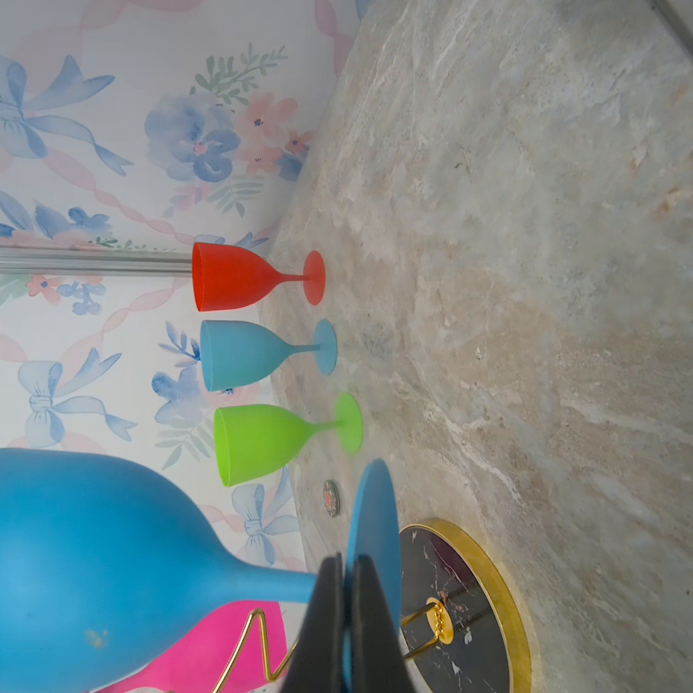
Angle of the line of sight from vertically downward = 61°
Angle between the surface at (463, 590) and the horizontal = 2°
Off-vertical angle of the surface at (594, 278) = 90°
